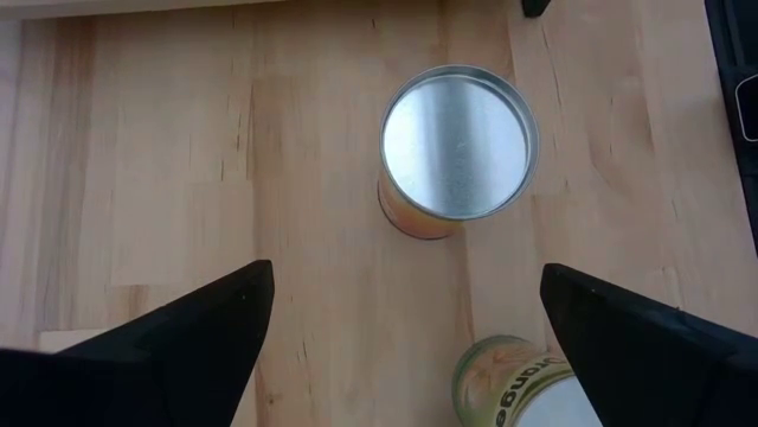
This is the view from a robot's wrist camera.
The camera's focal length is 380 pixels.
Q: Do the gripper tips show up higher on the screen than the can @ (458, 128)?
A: No.
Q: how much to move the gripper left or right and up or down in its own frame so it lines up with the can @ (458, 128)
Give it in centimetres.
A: Right 2.3 cm, then up 3.5 cm.
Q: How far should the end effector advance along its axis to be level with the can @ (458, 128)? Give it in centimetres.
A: 7.0 cm.
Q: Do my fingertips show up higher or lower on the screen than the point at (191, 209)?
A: Lower.
